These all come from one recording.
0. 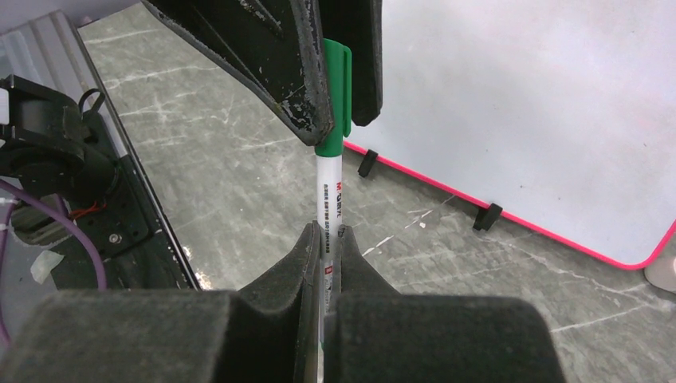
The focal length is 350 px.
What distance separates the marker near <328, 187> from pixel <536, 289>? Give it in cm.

35.8

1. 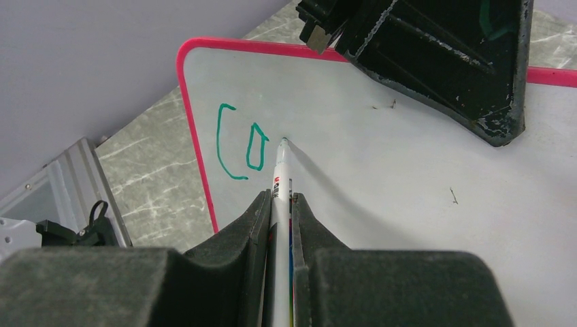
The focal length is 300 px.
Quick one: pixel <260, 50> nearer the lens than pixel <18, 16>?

Yes

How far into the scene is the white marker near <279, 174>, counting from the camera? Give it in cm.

15.1

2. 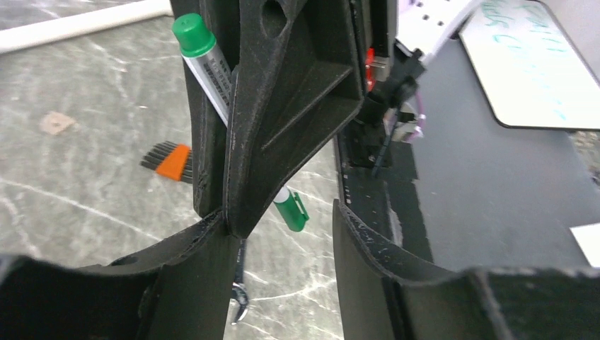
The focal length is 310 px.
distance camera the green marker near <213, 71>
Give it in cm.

9.8

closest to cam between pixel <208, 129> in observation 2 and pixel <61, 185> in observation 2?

pixel <208, 129> in observation 2

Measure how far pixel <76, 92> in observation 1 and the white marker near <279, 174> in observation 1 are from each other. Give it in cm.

53.7

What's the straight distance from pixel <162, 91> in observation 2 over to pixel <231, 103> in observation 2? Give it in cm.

40.3

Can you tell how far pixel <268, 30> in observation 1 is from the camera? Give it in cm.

58.4

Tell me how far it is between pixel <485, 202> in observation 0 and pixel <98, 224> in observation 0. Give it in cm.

44.5

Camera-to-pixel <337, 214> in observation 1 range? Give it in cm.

19.8

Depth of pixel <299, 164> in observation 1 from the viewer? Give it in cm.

19.2

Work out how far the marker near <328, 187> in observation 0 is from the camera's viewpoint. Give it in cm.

13.4

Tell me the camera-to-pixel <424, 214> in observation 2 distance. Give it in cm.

45.2

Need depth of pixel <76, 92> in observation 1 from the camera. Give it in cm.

51.3

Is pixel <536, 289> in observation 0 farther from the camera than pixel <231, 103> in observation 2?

Yes

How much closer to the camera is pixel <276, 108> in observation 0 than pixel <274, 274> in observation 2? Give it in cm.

24.5

